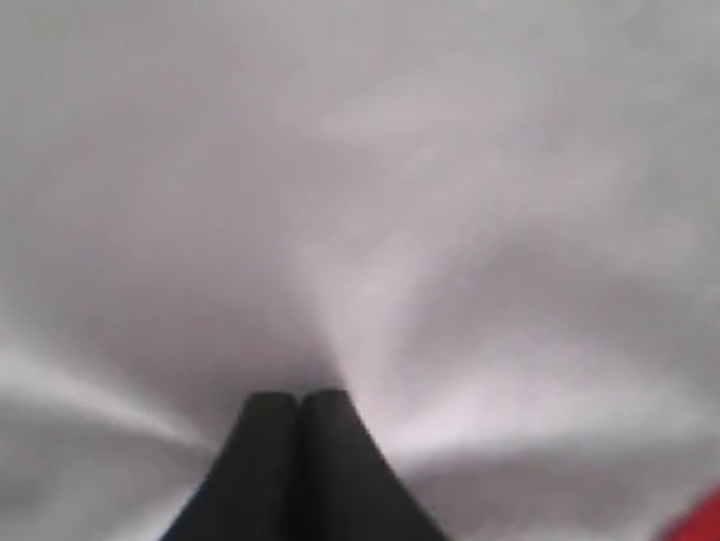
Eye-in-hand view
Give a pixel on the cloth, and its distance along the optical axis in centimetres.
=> <262, 82>, 12.5 centimetres
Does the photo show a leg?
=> No.
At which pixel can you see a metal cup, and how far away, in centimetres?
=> Not visible.
